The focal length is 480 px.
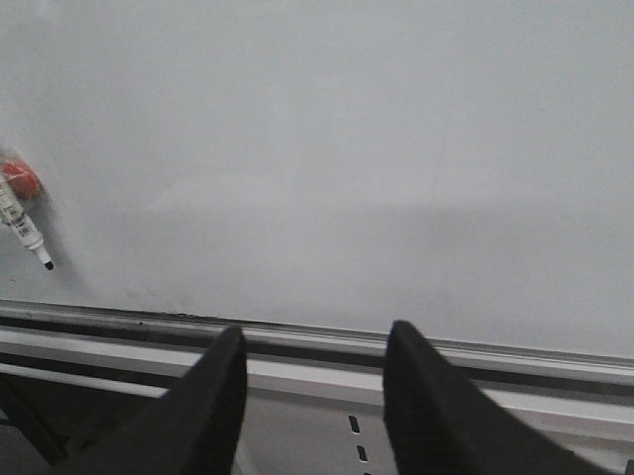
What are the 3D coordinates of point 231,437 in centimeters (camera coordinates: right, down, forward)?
(-1.7, 4.1, 9.4)

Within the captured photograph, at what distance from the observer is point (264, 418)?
43.8cm

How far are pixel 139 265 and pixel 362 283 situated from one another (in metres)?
0.169

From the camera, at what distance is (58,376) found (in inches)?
19.99

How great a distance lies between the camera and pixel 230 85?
25.2cm

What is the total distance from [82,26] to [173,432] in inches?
9.97

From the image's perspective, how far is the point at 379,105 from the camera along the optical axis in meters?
0.234

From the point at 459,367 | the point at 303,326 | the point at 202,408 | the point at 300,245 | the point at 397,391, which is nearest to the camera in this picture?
the point at 202,408

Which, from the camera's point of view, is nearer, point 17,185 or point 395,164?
point 395,164

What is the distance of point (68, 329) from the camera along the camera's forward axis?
1.501 feet

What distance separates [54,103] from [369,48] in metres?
0.196

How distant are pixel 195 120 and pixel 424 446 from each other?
22.7cm

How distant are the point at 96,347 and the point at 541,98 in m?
0.417

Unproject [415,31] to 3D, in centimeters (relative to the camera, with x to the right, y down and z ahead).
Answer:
(4.1, -8.4, 21.0)

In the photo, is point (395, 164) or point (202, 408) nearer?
point (202, 408)

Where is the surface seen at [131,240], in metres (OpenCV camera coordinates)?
(-0.134, 0.010, 0.345)

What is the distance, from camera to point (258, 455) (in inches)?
18.90

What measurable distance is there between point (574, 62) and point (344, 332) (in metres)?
0.213

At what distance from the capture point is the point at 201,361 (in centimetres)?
9.3

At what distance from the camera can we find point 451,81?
0.218 meters

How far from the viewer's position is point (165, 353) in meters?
0.423

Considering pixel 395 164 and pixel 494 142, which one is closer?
pixel 494 142

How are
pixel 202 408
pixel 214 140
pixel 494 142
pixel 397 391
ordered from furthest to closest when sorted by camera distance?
pixel 214 140 > pixel 494 142 > pixel 397 391 > pixel 202 408
